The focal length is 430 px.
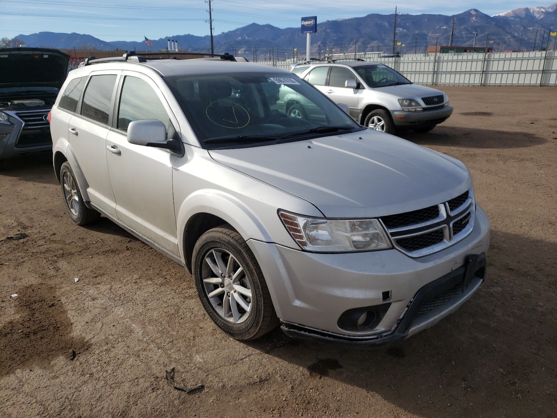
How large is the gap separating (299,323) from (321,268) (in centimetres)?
41

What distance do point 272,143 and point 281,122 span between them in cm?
44

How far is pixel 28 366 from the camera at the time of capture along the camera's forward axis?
2.78 meters

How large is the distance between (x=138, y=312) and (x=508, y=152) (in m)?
7.88

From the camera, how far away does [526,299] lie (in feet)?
11.2

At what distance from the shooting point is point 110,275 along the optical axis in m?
3.95

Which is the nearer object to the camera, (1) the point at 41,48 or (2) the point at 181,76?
(2) the point at 181,76

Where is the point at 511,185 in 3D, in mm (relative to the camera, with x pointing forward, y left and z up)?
(6328, -3435, 342)

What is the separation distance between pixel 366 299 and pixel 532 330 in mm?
1599

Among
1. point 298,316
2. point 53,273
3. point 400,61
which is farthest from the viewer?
point 400,61

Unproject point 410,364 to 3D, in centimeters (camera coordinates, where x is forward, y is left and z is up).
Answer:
(274, -84, -99)

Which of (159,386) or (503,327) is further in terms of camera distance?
(503,327)

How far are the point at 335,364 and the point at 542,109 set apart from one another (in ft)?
49.8

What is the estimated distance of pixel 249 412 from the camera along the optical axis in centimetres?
238

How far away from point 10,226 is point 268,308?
4216mm

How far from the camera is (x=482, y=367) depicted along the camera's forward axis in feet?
8.85

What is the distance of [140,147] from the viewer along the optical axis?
340 cm

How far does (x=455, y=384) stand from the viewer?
2559 millimetres

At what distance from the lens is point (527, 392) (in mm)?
2488

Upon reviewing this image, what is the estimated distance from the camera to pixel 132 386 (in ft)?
8.45

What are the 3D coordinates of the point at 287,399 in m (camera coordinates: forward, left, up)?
(2.48, -0.05, -1.10)

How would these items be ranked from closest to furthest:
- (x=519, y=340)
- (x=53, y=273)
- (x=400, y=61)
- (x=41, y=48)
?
1. (x=519, y=340)
2. (x=53, y=273)
3. (x=41, y=48)
4. (x=400, y=61)

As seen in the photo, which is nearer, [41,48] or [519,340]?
[519,340]
